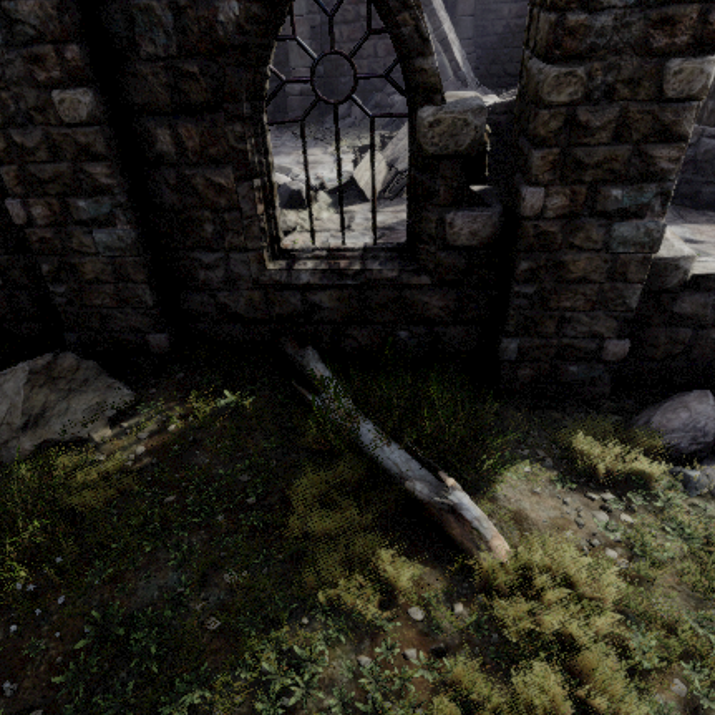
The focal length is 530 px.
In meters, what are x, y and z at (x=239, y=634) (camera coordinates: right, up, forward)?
(-0.87, -2.04, 3.72)

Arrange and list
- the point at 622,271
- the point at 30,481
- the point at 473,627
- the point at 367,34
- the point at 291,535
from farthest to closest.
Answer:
the point at 622,271, the point at 367,34, the point at 30,481, the point at 291,535, the point at 473,627

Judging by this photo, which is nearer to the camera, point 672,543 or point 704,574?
point 704,574

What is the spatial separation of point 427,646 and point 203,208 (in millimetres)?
4821

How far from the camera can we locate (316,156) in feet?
48.8

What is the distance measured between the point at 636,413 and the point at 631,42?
148 inches

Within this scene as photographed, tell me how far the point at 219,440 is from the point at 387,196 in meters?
8.00

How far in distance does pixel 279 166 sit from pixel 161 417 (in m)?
8.64

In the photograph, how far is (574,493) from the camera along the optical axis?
516cm

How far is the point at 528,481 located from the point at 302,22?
54.3 feet

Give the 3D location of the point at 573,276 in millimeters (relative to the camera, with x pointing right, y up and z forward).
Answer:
(2206, 817, 5694)

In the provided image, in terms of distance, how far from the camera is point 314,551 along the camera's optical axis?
430 cm

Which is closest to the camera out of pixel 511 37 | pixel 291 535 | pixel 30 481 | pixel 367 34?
pixel 291 535

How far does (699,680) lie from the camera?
11.7 feet

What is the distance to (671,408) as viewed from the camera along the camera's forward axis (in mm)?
5937

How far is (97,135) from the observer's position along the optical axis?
5.20 m

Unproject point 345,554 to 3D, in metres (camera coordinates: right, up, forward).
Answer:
(-0.10, -1.60, 4.19)

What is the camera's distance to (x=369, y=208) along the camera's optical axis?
11148 mm

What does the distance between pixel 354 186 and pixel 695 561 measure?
1010 centimetres

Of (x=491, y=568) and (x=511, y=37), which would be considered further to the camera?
(x=511, y=37)

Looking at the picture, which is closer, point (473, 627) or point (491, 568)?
point (473, 627)

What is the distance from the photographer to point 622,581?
4292 mm

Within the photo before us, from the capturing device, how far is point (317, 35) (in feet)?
56.5
